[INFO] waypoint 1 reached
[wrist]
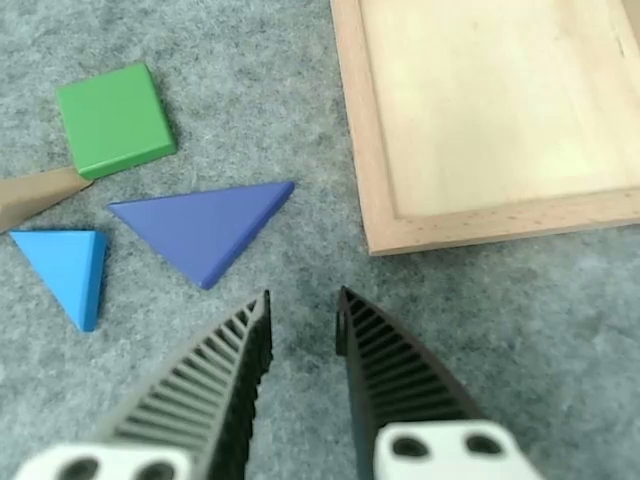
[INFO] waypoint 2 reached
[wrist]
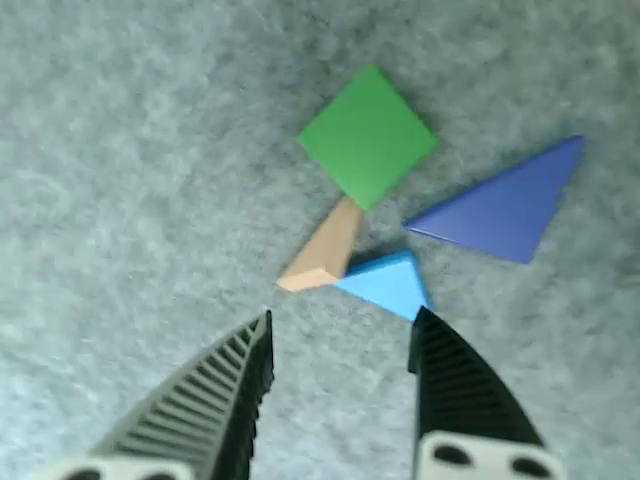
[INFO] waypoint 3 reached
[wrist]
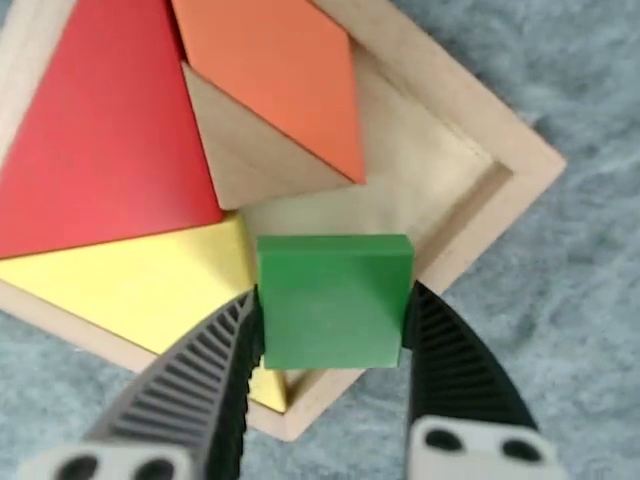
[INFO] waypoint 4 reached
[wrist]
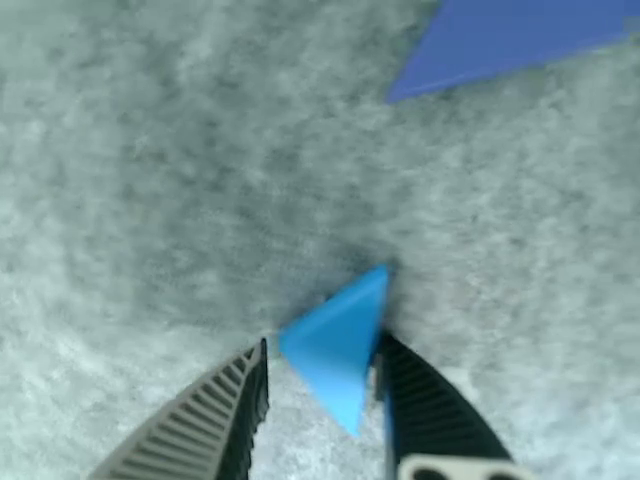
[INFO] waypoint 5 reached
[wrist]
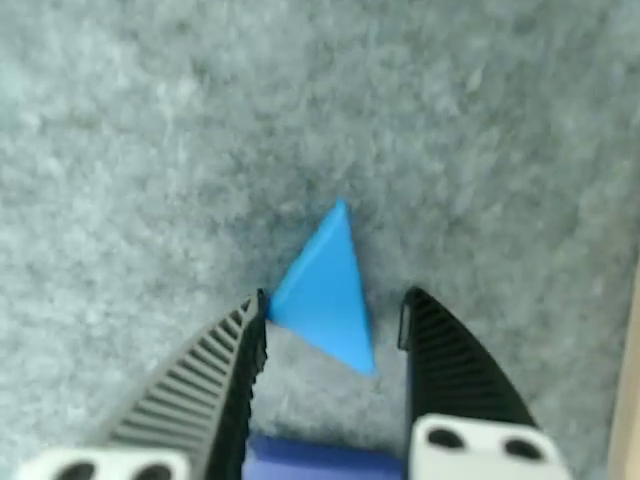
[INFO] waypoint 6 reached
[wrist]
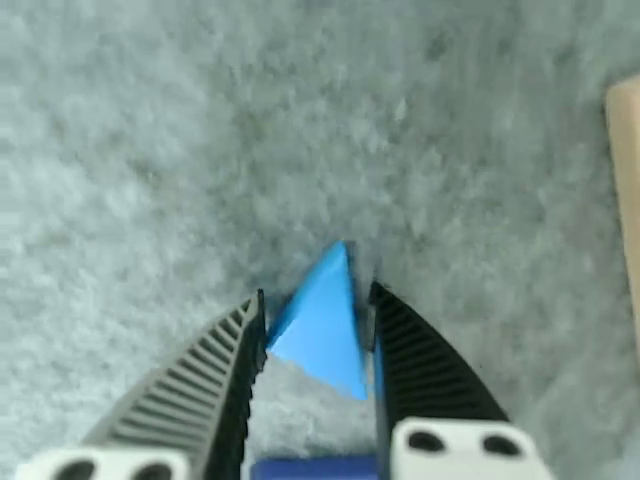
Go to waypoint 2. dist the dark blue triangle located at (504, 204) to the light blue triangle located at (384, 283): 0.05 metres.
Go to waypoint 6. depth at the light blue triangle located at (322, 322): 0.12 metres.
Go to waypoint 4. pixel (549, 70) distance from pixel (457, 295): 0.06 metres.
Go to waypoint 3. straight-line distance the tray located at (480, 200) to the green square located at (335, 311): 0.05 metres.
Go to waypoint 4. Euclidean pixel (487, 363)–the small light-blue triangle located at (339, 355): 0.05 metres.
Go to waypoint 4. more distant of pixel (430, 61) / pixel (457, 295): Pixel (457, 295).
